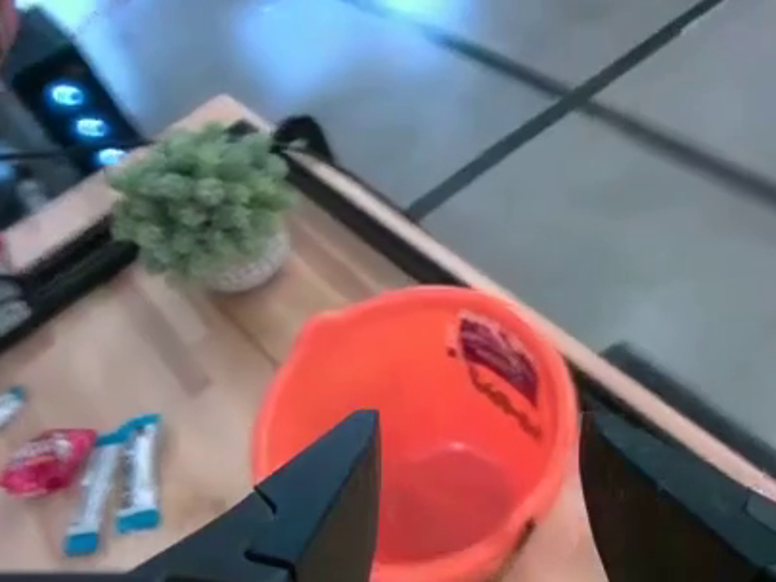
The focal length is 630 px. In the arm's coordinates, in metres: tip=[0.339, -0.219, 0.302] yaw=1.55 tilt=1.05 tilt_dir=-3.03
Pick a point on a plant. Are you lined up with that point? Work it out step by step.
Plant: pixel (204, 190)
Going straight down, the gripper lands: below the image
Error right in the image ≈ -0.233 m
Error up in the image ≈ 0.335 m
Image right, in the arm's axes = (cos(yaw), sin(yaw)) = (cos(1.55), sin(1.55)) = (0.021, 1.000)
Image up, in the arm's axes = (-sin(yaw), cos(yaw)) = (-1.000, 0.021)
Move = error right × image right + error up × image up = -0.233 × (0.021, 1.000) + 0.335 × (-1.000, 0.021) = (-0.340, -0.226) m
Target = tip + move = (0.339, -0.219) + (-0.340, -0.226) = (-0.001, -0.445) m
Length of the move = √((-0.340)² + (-0.226)²) = 0.408 m
Lined up (within 0.02 m)? 0.408 ≥ 0.02, so no
